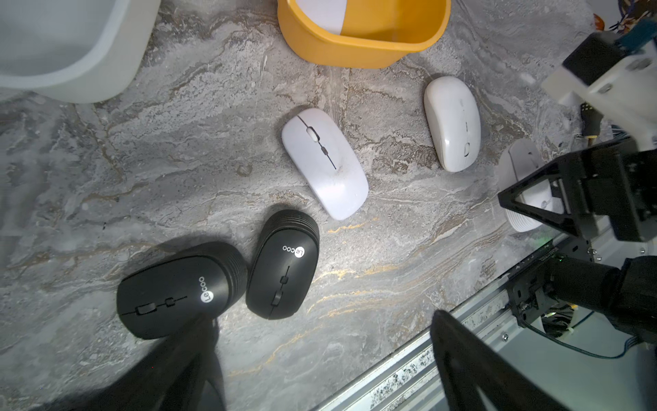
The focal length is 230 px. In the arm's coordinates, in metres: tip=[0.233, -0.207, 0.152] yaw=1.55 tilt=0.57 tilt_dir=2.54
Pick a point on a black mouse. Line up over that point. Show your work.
Black mouse: at (284, 267)
Spot straight below the gripper: (281, 258)
Gap right in the image ~ 0.002 m
Gap up in the image ~ -0.007 m
Image right, in the arm's axes = (cos(yaw), sin(yaw)) = (cos(1.55), sin(1.55)) = (0.021, 1.000)
Image up, in the arm's axes = (-sin(yaw), cos(yaw)) = (-1.000, 0.021)
Move = gap right * image right + gap up * image up = 0.002 * (0.021, 1.000) + (-0.007) * (-1.000, 0.021) = (0.007, 0.002) m
New position = tip + move = (0.233, -0.207) + (0.007, 0.002) = (0.240, -0.205) m
Distance to move = sqrt(0.007**2 + 0.002**2) = 0.007 m
Lined up already (within 0.02 m)? 0.007 < 0.02, so yes
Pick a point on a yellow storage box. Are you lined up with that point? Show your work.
Yellow storage box: at (388, 29)
Spot straight below the gripper: (281, 258)
Gap right in the image ~ 0.128 m
Gap up in the image ~ 0.234 m
Image right, in the arm's axes = (cos(yaw), sin(yaw)) = (cos(1.55), sin(1.55)) = (0.021, 1.000)
Image up, in the arm's axes = (-sin(yaw), cos(yaw)) = (-1.000, 0.021)
Move = gap right * image right + gap up * image up = 0.128 * (0.021, 1.000) + 0.234 * (-1.000, 0.021) = (-0.231, 0.133) m
New position = tip + move = (0.233, -0.207) + (-0.231, 0.133) = (0.002, -0.074) m
Distance to move = sqrt((-0.231)**2 + 0.133**2) = 0.267 m
Lined up (within 0.02 m)? 0.267 >= 0.02, so no
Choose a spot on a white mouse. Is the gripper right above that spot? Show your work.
White mouse: at (318, 147)
Spot straight below the gripper: (281, 258)
Gap right in the image ~ 0.035 m
Gap up in the image ~ 0.096 m
Image right, in the arm's axes = (cos(yaw), sin(yaw)) = (cos(1.55), sin(1.55)) = (0.021, 1.000)
Image up, in the arm's axes = (-sin(yaw), cos(yaw)) = (-1.000, 0.021)
Move = gap right * image right + gap up * image up = 0.035 * (0.021, 1.000) + 0.096 * (-1.000, 0.021) = (-0.095, 0.037) m
New position = tip + move = (0.233, -0.207) + (-0.095, 0.037) = (0.138, -0.170) m
Distance to move = sqrt((-0.095)**2 + 0.037**2) = 0.102 m
Lined up (within 0.02 m)? 0.102 >= 0.02, so no
